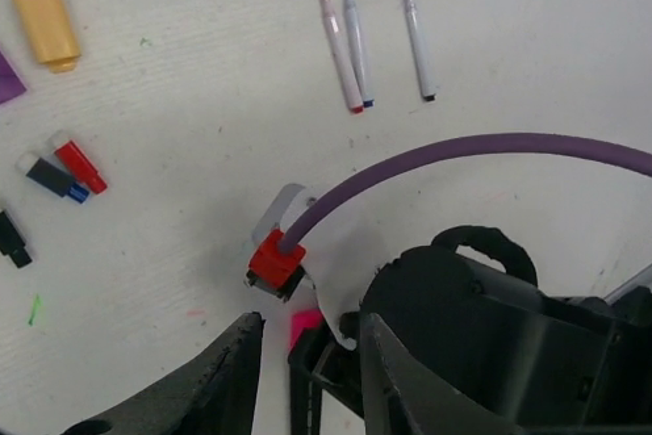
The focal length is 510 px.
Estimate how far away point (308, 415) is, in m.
0.394
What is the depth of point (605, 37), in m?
0.513
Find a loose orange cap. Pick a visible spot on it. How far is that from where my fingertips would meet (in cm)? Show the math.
Where the fingertips would meet: pixel (312, 311), depth ≈ 14.8 cm
Loose orange cap: pixel (46, 25), depth ≈ 27.4 cm
Ahead = object depth - fingertip depth = 27.4 - 14.8 = 12.6 cm
Right of the fingertips ≈ -15.1 cm
Down from the fingertips ≈ -13.3 cm
Distance = sqrt(ahead^2 + right^2 + down^2) = sqrt(12.6^2 + (-15.1)^2 + (-13.3)^2) = 23.7 cm
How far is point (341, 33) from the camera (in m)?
0.373
